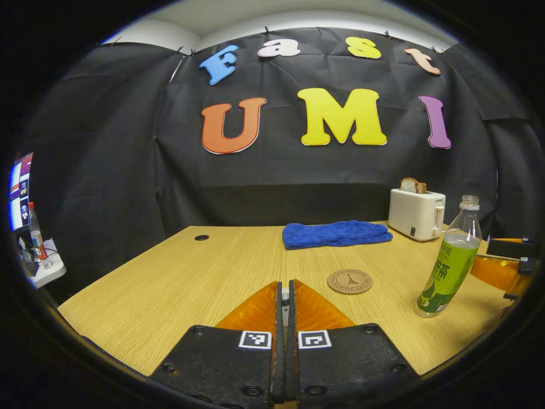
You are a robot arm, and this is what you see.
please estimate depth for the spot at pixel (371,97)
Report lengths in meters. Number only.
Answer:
0.553
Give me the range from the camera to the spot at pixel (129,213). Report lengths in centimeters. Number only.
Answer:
60.4
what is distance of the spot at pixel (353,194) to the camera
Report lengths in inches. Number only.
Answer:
25.2
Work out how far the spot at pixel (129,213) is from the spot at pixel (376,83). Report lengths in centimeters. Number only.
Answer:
128.6
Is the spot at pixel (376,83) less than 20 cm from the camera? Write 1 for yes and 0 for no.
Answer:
0
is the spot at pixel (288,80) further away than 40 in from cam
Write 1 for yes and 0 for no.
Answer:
0
